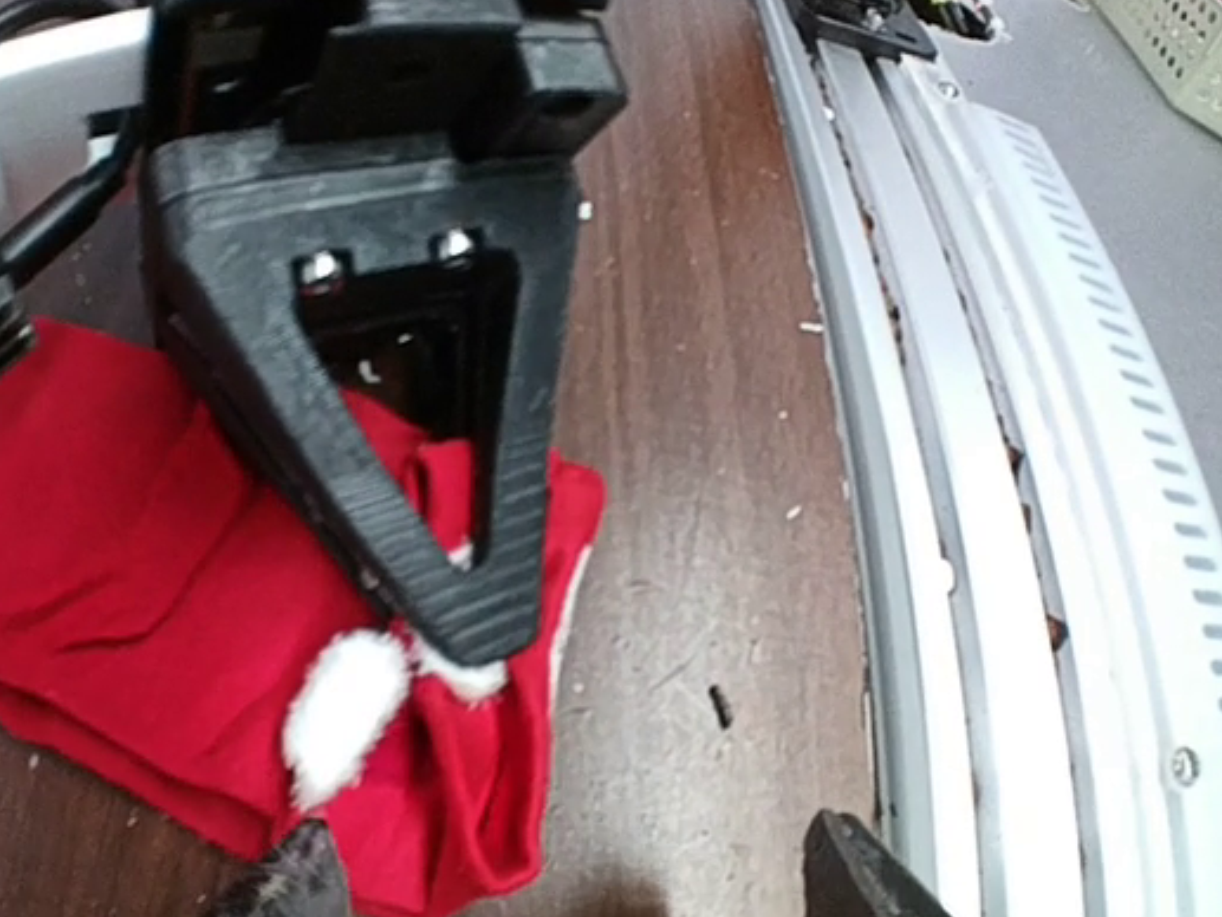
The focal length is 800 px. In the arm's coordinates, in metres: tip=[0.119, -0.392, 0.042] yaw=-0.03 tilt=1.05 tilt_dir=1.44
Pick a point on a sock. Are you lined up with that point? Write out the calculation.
Sock: pixel (69, 547)
Where the gripper would land, going straight down: (544, 874)
Error right in the picture ≈ -0.091 m
Error up in the picture ≈ 0.048 m
Picture right, in the arm's axes = (cos(yaw), sin(yaw)) = (cos(-0.03), sin(-0.03)) = (1.000, -0.030)
Picture up, in the arm's axes = (-sin(yaw), cos(yaw)) = (0.030, 1.000)
Move = error right * picture right + error up * picture up = -0.091 * (1.000, -0.030) + 0.048 * (0.030, 1.000) = (-0.090, 0.051) m
New position = tip + move = (0.119, -0.392) + (-0.090, 0.051) = (0.029, -0.341) m
Distance to move = sqrt((-0.090)^2 + 0.051^2) = 0.103 m
Lined up (within 0.02 m)? 0.103 >= 0.02, so no
